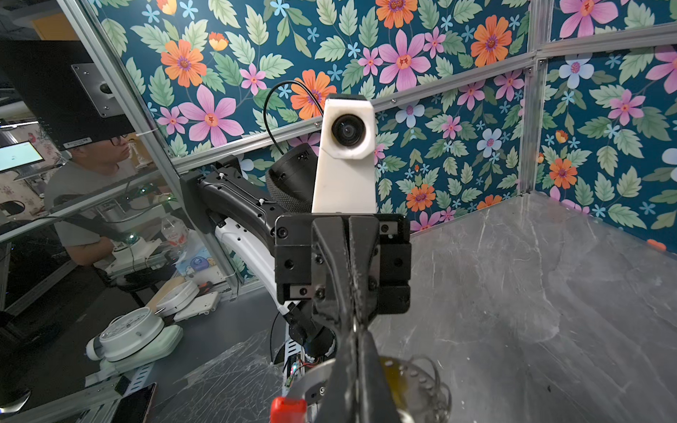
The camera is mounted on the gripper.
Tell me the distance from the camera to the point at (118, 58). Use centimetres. 54.6
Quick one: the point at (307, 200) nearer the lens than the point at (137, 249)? yes
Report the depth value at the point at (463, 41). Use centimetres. 62.0
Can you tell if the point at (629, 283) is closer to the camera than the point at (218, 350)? yes
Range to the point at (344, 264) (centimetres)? 12.3
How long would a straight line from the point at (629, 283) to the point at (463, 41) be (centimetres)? 63.9
